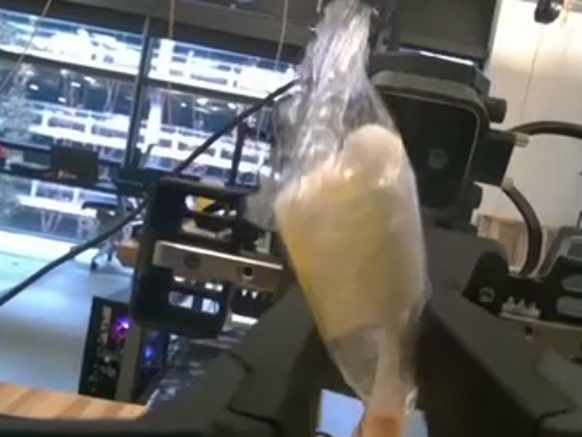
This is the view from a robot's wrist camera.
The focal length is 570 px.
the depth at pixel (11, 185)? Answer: Approximately 431.4cm
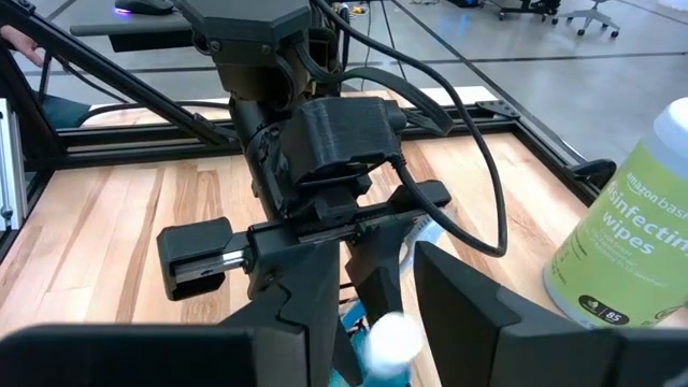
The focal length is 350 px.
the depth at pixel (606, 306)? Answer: Approximately 32.7cm
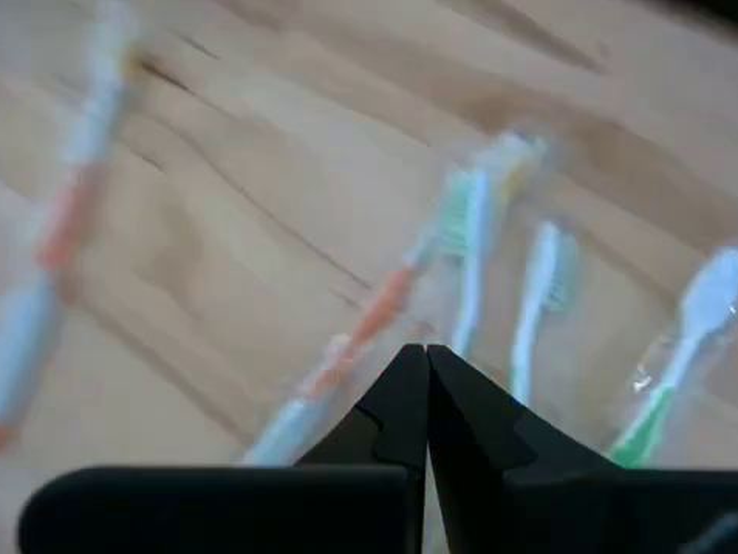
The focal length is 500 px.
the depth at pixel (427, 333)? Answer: Approximately 18.1cm
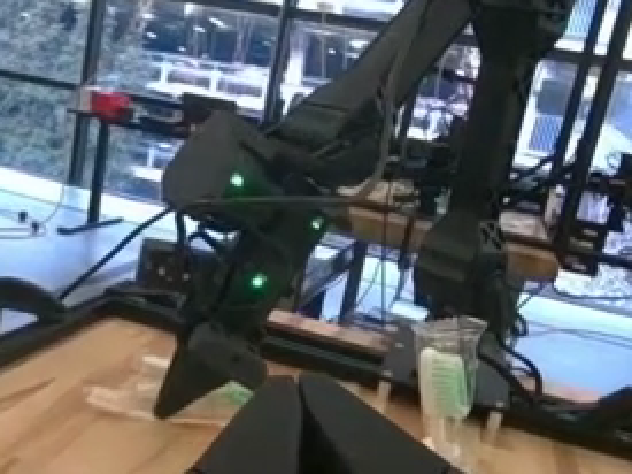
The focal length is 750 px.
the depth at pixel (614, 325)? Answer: Approximately 444.5cm
